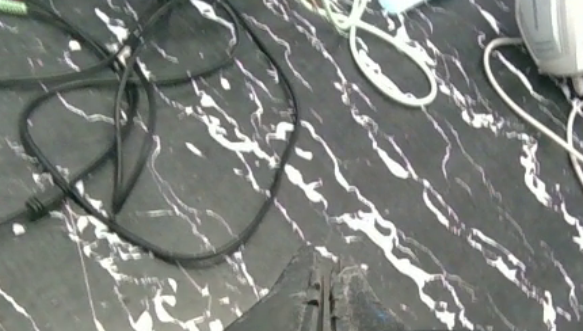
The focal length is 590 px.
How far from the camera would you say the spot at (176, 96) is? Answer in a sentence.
The camera is separated from the spot at (176, 96) by 14.3 in.
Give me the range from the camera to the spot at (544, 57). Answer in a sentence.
The depth of the spot at (544, 57) is 20.1 in.
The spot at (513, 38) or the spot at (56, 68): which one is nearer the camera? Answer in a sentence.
Of the spot at (56, 68) and the spot at (513, 38), the one nearer the lens is the spot at (56, 68).
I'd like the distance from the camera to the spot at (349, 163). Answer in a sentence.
The distance between the camera and the spot at (349, 163) comes out to 14.9 in.
